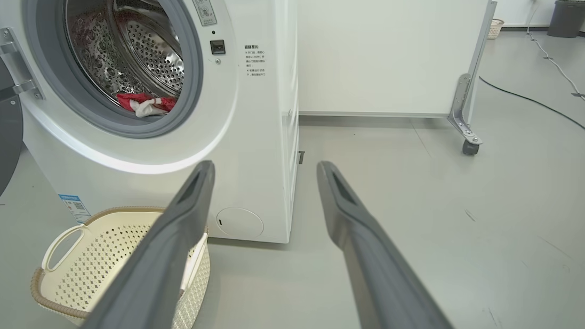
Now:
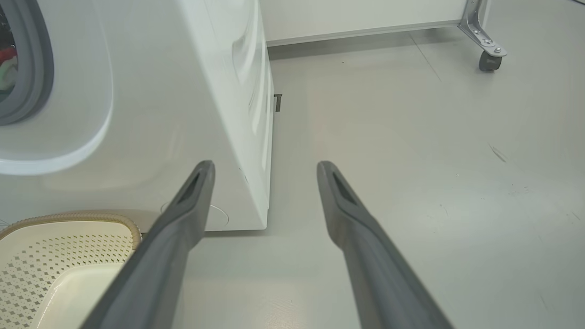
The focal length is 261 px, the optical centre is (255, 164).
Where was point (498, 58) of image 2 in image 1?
[476, 146]
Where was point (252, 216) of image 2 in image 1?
[282, 229]
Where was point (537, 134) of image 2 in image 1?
[501, 204]
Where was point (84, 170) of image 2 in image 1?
[180, 176]
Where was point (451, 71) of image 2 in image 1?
[440, 151]
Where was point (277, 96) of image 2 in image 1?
[301, 152]
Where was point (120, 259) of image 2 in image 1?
hidden
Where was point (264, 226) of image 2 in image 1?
[287, 241]
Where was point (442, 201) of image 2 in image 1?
[423, 242]
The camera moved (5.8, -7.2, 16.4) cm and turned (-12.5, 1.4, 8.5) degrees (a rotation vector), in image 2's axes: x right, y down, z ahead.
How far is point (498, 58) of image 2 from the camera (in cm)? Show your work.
In image 1: (476, 146)
Lens distortion: too large to triangulate
Depth: about 59.1 cm
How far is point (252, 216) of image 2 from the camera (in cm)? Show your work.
In image 1: (282, 229)
Lens distortion: small
With the camera's turn undone = (282, 229) rotated by (12.5, -1.4, -8.5) degrees = (280, 167)
Disparity in y = 167 - 216 = -49 px
Pixels from centre = 167 - 164 = 3 px
Depth = (focal length * move down - pixels from centre * move ahead) / disparity = (261 * (-7.2) - 3 * 16.4) / (-49) = (-1879.2 - 49.2) / (-49) = -1928.4 / (-49) = 39.4 cm
